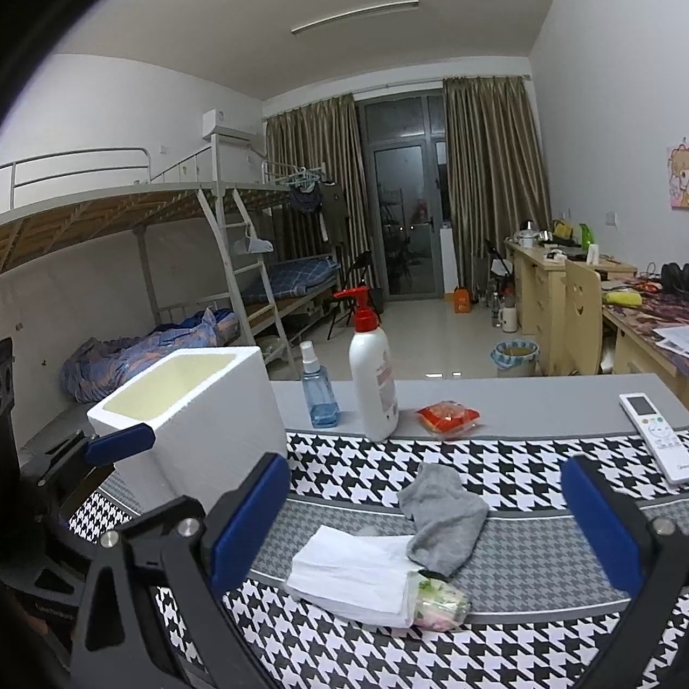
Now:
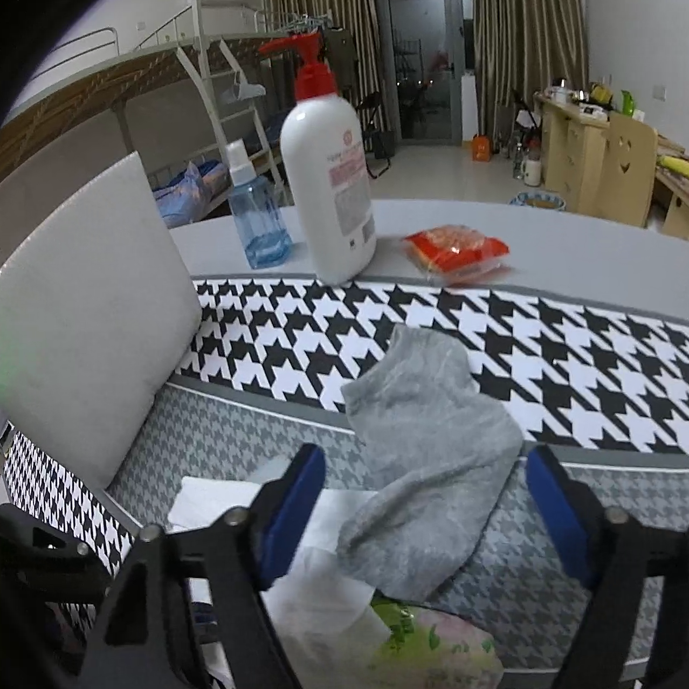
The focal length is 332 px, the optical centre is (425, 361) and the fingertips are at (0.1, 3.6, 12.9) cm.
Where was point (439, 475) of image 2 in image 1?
[449, 519]
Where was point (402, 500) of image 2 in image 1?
[433, 531]
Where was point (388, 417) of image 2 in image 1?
[421, 506]
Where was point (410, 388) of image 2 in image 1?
[431, 492]
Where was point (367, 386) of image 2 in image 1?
[409, 492]
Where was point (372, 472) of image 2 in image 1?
[416, 529]
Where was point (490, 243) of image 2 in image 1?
[468, 412]
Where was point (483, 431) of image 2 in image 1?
[469, 507]
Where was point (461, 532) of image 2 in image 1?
[462, 547]
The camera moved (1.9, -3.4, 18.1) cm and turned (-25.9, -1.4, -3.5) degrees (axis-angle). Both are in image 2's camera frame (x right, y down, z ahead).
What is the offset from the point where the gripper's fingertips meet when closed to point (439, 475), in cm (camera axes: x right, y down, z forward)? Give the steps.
Same point in image 1: (449, 519)
Lens distortion: too large to triangulate
Depth by eye: about 13.0 cm
Right of the camera = (x - centre x) * depth / focal length = (439 - 425) * 13.0 / 332 = 0.5 cm
Down from the camera = (y - centre y) * depth / focal length = (475 - 361) * 13.0 / 332 = 4.5 cm
Offset = (right, down, depth) - fingertips = (0.5, 4.5, 13.0) - (0.1, 3.6, 12.9) = (0.4, 0.9, 0.1) cm
If I closed now, would that point be between the fingertips? yes
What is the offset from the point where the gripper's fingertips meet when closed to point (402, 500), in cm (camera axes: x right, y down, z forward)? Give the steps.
Same point in image 1: (433, 531)
Lens distortion: too large to triangulate
Depth by eye: about 12.5 cm
Right of the camera: about -0.9 cm
Down from the camera: about 5.6 cm
Offset = (right, down, depth) - fingertips = (-0.9, 5.6, 12.5) - (0.1, 3.6, 12.9) = (-1.0, 2.0, -0.4) cm
If I closed now, would that point be between the fingertips? maybe
